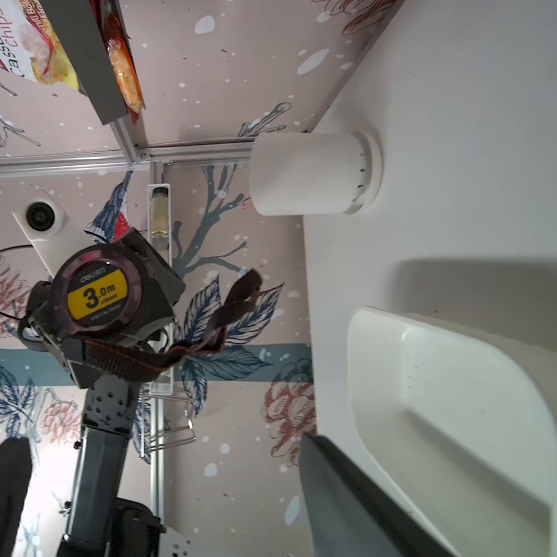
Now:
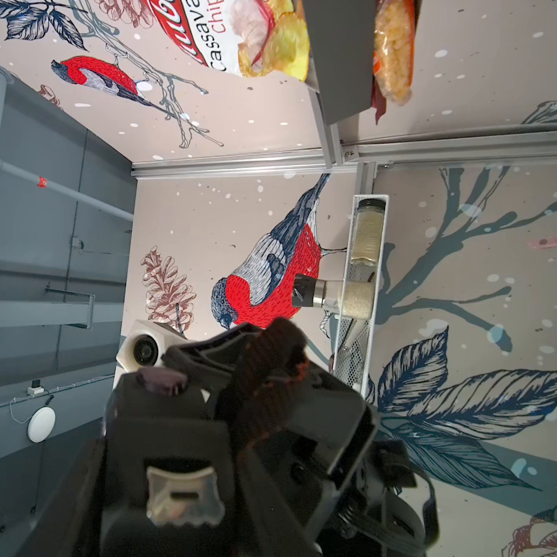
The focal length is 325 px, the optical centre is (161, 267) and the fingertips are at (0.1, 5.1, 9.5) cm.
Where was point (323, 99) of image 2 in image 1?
[95, 105]
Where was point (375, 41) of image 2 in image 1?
[114, 70]
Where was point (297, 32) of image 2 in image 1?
[65, 57]
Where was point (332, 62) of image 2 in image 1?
[91, 80]
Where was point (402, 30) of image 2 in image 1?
[124, 66]
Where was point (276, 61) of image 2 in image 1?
[57, 74]
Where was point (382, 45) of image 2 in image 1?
[118, 73]
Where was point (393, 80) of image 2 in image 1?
[130, 96]
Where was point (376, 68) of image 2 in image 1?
[120, 87]
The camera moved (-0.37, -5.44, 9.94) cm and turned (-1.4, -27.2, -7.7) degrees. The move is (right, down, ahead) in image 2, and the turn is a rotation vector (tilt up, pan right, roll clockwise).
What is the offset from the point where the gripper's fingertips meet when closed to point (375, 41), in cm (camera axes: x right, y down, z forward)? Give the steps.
Same point in image 1: (114, 70)
Lens distortion: small
Without the rotation = (114, 70) rotated by (1.4, 27.2, 7.7) degrees = (304, 51)
Parallax in x = 304 - 375 = -71 px
Pixels from centre = 304 - 161 = 143 px
Depth = (focal length × move right - pixels from centre × move ahead) / parallax = (325 × (-0.37) - 143 × 9.94) / (-71) = (-120.25 - 1421.42) / (-71) = -1541.67 / (-71) = 21.7 cm
Right of the camera ≈ 14.3 cm
Down from the camera ≈ -14.1 cm
Offset = (right, down, depth) - fingertips = (14.3, -14.1, 21.7) - (0.1, 5.1, 9.5) = (14.2, -19.2, 12.2) cm
If I closed now, would that point be between the fingertips? no
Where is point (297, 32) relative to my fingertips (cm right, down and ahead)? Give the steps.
Same point in image 1: (65, 57)
Lens distortion: small
Without the rotation = (65, 57) rotated by (1.4, 27.2, 7.7) degrees = (252, 46)
Parallax in x = 252 - 297 = -45 px
Pixels from centre = 252 - 161 = 91 px
Depth = (focal length × move right - pixels from centre × move ahead) / parallax = (325 × (-0.37) - 91 × 9.94) / (-45) = (-120.25 - 904.54) / (-45) = -1024.79 / (-45) = 22.8 cm
Right of the camera ≈ 9.5 cm
Down from the camera ≈ -15.4 cm
Offset = (right, down, depth) - fingertips = (9.5, -15.4, 22.8) - (0.1, 5.1, 9.5) = (9.4, -20.5, 13.3) cm
If I closed now, would that point be between the fingertips? no
